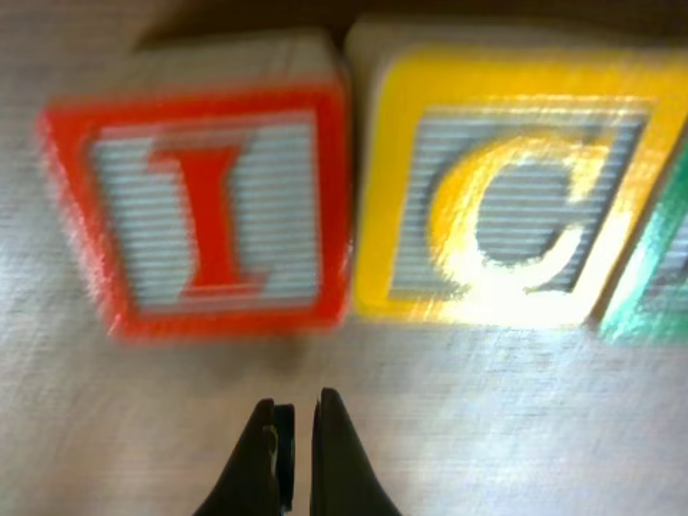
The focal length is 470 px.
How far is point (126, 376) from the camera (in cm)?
10.6
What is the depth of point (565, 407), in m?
0.111
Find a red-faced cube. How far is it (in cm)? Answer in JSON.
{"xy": [201, 166], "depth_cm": 4.8}
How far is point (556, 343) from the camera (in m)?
0.101
